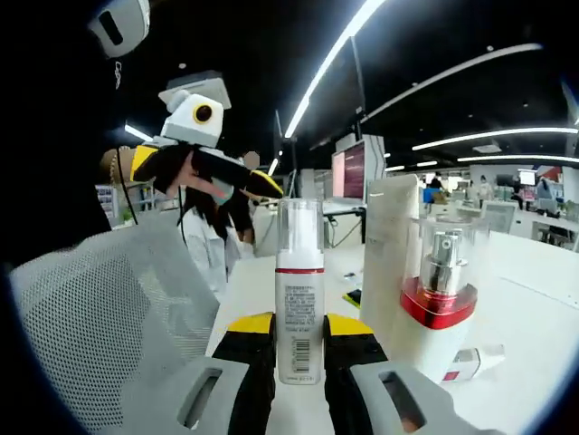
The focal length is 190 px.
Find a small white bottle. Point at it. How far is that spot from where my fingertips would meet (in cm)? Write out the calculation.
Where the fingertips would meet: pixel (317, 304), depth: about 12.8 cm
Small white bottle: pixel (300, 245), depth: about 10.0 cm
Ahead = object depth - fingertip depth = 10.0 - 12.8 = -2.8 cm
Right of the fingertips: about -1.2 cm
Down from the fingertips: about -4.5 cm
Straight-line distance = sqrt(ahead^2 + right^2 + down^2) = sqrt((-2.8)^2 + (-1.2)^2 + (-4.5)^2) = 5.4 cm
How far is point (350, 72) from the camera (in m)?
0.480
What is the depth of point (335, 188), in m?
0.921
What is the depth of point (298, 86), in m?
2.545
